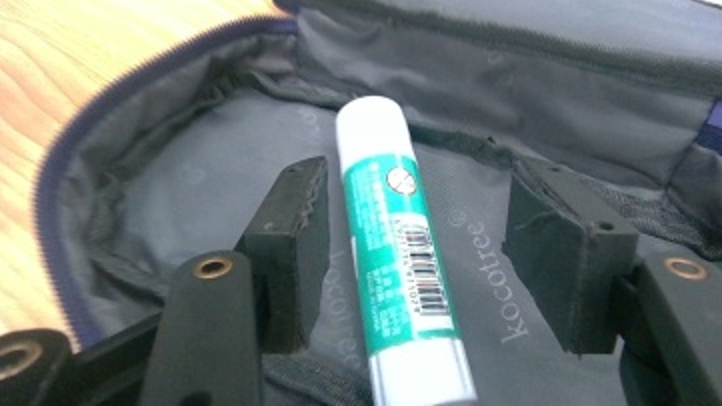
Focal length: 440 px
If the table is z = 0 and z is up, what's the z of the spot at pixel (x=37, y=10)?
0.0 inches

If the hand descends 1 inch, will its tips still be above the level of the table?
yes

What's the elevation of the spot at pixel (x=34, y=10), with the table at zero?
0.0 inches

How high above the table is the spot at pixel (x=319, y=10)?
1.3 inches

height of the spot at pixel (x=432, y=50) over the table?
1.2 inches

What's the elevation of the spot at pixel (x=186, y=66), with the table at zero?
1.3 inches

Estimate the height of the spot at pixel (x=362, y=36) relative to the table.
1.1 inches

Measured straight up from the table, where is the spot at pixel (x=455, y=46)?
1.3 inches

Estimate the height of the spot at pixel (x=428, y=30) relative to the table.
1.4 inches

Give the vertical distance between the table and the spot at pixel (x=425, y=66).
0.9 inches

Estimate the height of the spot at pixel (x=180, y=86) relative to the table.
1.1 inches

